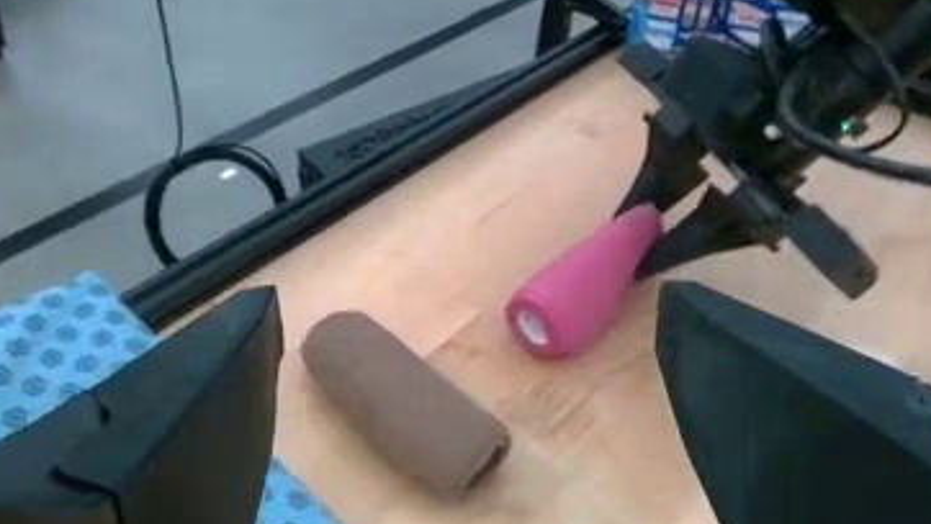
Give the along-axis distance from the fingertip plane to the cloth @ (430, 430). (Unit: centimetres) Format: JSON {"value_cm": 20.9}
